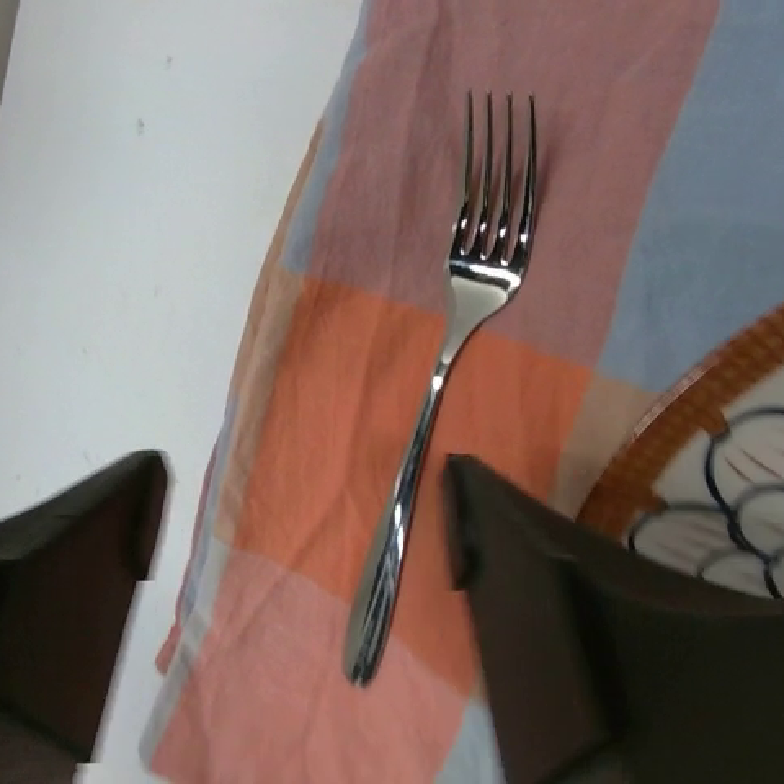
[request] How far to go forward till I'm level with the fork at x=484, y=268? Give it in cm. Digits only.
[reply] 6
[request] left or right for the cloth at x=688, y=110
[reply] right
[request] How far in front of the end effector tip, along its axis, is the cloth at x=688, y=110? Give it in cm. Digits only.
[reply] 7
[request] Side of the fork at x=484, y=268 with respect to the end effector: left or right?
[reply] right
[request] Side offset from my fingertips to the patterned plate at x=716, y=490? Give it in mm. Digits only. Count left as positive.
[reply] -91
